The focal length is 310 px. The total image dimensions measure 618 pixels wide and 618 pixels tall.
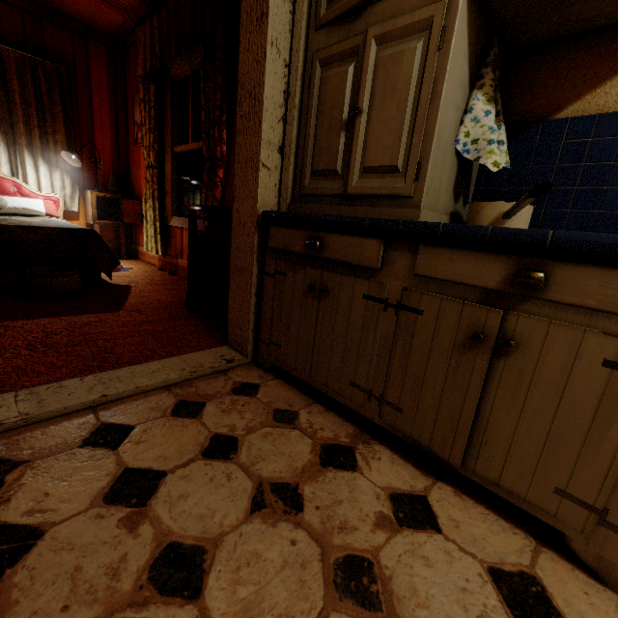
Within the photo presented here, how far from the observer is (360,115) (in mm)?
1217

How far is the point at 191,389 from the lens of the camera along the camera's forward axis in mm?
1390

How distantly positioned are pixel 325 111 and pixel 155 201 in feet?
10.00

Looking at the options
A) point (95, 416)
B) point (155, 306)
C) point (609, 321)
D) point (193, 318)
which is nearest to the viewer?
point (609, 321)

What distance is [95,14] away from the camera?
3688 mm

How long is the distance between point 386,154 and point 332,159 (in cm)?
27

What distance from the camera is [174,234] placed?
3.76 meters

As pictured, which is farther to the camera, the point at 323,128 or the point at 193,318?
the point at 193,318

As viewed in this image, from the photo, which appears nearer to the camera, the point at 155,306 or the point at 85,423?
the point at 85,423

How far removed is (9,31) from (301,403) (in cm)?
537

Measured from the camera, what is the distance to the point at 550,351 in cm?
77

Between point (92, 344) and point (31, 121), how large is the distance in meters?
3.86

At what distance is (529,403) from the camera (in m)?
0.81

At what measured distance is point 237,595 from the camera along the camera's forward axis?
65cm

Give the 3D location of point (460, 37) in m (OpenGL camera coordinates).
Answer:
(0.49, 0.88, -1.00)

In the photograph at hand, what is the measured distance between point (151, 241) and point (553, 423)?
14.1ft

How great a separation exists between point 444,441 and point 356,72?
139 cm

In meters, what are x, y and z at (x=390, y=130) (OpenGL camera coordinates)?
(0.30, 0.66, -1.14)

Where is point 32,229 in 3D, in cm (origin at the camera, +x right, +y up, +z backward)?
(-234, 67, -262)

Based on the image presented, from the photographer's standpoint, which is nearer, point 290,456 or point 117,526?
point 117,526

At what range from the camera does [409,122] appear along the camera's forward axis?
111 centimetres

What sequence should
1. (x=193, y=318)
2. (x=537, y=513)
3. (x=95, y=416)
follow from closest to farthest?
(x=537, y=513)
(x=95, y=416)
(x=193, y=318)

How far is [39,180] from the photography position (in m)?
3.94
